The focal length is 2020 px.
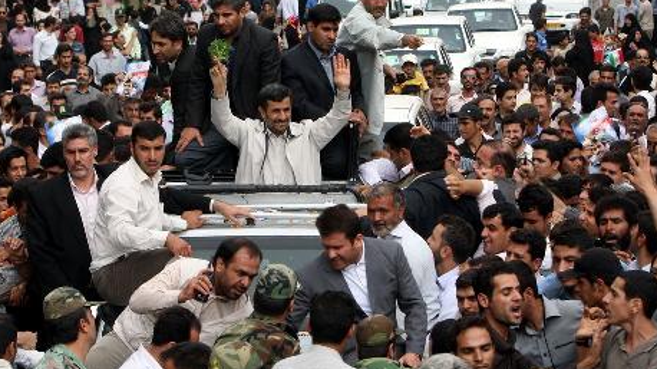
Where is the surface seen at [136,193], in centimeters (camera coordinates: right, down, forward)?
(-99, 4, 1044)

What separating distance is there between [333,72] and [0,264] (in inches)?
97.3

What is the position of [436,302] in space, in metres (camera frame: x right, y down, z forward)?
(0.56, 0.60, 10.37)

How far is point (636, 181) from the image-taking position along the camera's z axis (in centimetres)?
1017

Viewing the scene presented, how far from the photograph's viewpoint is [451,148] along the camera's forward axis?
13.7m

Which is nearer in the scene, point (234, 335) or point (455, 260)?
point (234, 335)

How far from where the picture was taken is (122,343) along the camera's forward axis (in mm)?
9624

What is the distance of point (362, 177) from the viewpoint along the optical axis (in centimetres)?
1273

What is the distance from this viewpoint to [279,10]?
143ft

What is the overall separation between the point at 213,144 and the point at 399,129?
4.86ft

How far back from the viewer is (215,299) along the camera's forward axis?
9.37 meters

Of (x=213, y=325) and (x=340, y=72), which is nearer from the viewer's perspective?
(x=213, y=325)

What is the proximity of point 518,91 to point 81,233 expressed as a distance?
980cm

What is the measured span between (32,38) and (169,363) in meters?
22.8

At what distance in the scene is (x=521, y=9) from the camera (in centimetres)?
4089

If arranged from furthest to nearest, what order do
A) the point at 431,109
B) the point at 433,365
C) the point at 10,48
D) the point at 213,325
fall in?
1. the point at 10,48
2. the point at 431,109
3. the point at 213,325
4. the point at 433,365

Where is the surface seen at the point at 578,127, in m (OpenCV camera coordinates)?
(2.23, -0.51, 18.03)

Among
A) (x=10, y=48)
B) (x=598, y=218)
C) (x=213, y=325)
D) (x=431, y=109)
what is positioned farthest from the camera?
(x=10, y=48)

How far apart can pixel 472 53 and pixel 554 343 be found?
2014 centimetres

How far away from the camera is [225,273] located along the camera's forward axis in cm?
913

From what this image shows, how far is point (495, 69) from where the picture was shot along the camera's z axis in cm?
2540

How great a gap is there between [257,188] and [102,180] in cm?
88

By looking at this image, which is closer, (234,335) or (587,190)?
(234,335)
